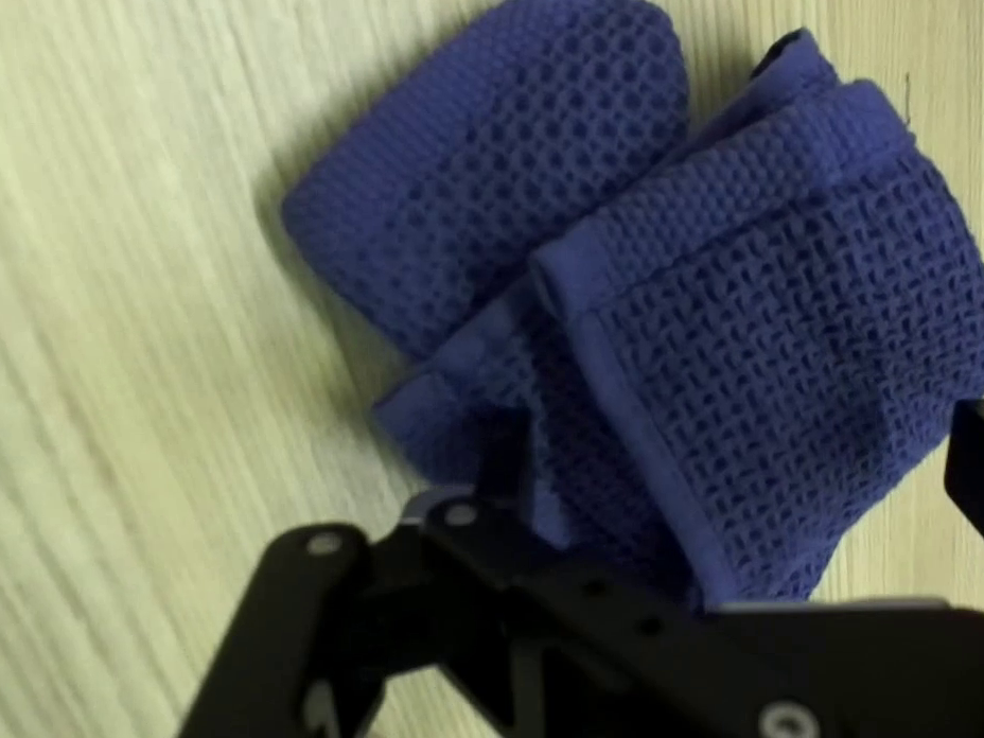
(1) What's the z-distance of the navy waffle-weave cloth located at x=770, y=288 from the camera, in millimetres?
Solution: 155
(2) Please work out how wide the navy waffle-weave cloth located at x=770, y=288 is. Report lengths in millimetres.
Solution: 84
